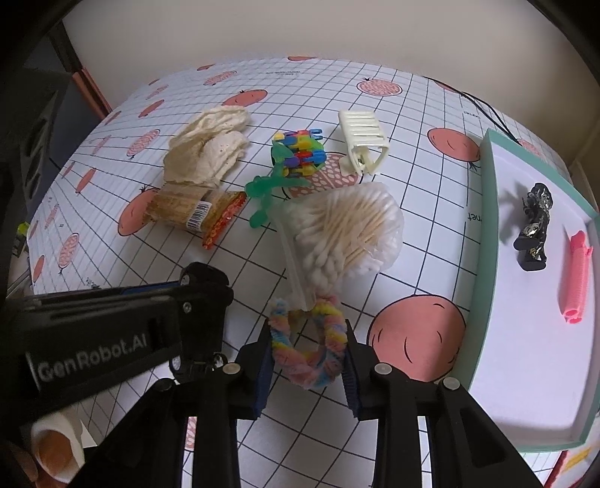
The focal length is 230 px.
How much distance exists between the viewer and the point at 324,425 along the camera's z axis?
0.118 metres

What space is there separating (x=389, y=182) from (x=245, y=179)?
0.129 metres

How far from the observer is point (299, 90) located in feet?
0.861

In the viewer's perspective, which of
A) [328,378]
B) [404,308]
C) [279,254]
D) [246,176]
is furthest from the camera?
[246,176]

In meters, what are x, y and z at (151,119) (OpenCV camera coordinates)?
(-0.306, -0.293, 0.319)

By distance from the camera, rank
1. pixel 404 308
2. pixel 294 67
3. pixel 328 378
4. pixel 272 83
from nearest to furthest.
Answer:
pixel 328 378
pixel 404 308
pixel 272 83
pixel 294 67

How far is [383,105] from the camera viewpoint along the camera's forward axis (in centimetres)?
22.9

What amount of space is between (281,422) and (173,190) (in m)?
0.204

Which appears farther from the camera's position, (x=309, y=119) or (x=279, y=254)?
(x=309, y=119)

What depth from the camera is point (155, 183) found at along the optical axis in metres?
0.223

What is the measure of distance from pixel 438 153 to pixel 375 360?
0.216m

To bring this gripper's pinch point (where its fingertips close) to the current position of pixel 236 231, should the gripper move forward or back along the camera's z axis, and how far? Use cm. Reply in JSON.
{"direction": "forward", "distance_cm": 4.9}

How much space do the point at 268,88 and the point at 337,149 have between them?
0.661 ft

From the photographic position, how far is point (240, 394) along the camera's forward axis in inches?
2.70

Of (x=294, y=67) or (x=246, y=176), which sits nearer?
(x=246, y=176)

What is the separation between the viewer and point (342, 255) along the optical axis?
0.407ft

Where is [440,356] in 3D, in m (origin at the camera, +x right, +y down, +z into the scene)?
(0.090, 0.060, 0.124)

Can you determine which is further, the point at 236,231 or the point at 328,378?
the point at 236,231

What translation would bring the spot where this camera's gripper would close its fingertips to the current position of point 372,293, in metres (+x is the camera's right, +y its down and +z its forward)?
(0.044, -0.018, 0.018)

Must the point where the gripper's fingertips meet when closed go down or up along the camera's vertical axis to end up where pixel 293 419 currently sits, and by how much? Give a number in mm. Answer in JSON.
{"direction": "down", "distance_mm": 60}

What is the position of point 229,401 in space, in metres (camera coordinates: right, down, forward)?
(-0.024, 0.045, 0.063)

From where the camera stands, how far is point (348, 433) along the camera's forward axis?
11.4 centimetres

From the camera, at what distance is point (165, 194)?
177 millimetres

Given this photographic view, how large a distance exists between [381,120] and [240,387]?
27.8cm

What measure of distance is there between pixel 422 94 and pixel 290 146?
0.862 feet

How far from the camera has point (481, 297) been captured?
0.119m

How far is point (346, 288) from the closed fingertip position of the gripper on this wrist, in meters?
0.040
